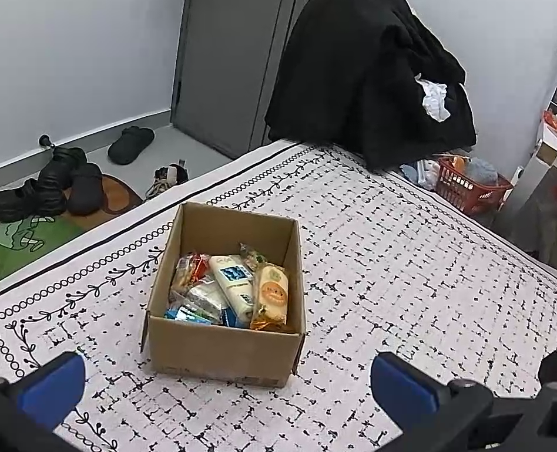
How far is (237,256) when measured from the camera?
0.543 metres

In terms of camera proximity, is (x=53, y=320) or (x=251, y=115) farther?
(x=251, y=115)

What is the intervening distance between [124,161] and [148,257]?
1.101 m

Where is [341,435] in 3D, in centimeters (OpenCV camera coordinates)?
(6.9, 21.3, 40.9)

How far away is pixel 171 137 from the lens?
5.915ft

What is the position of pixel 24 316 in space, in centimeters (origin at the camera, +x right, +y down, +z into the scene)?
(-29.3, 10.4, 43.8)

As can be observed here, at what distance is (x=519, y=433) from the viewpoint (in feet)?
0.224

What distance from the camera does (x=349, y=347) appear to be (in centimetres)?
51.3

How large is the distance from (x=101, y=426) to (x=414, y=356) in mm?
375

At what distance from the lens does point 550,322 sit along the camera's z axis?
62.6cm

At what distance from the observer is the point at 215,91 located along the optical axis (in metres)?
1.684

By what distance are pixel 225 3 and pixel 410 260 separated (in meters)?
1.273

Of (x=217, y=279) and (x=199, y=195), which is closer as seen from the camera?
(x=217, y=279)

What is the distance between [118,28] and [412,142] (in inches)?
43.82

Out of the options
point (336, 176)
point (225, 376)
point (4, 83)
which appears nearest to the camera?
point (225, 376)

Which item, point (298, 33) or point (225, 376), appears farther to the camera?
point (298, 33)

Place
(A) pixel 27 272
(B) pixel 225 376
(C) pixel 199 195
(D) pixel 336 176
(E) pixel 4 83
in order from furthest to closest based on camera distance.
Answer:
(E) pixel 4 83
(D) pixel 336 176
(C) pixel 199 195
(A) pixel 27 272
(B) pixel 225 376

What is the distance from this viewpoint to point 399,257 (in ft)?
2.237

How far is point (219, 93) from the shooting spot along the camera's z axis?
168.0cm

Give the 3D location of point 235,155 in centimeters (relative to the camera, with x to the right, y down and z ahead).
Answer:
(-17.1, -28.7, 174.7)

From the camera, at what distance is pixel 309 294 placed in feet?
1.905

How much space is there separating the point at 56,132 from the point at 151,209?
1.015 metres

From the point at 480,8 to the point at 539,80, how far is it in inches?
9.96
